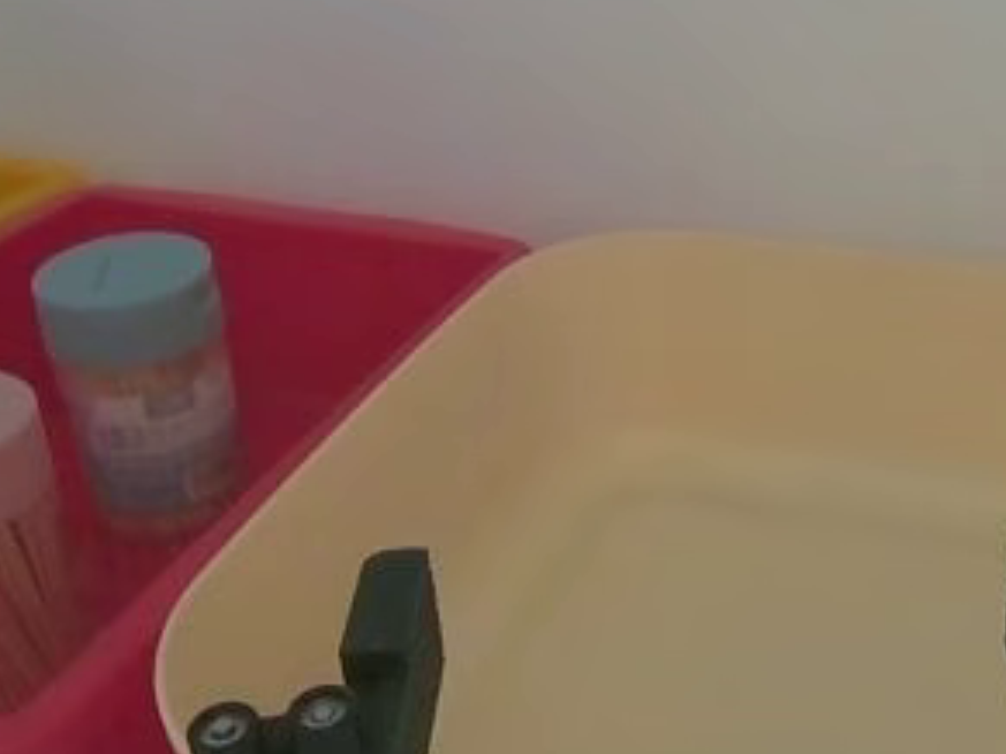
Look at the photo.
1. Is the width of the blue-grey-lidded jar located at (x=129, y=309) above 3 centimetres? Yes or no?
Yes.
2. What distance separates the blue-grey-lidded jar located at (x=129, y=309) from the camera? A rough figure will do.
37 centimetres.
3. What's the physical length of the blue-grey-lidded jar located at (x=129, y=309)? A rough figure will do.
9 centimetres.
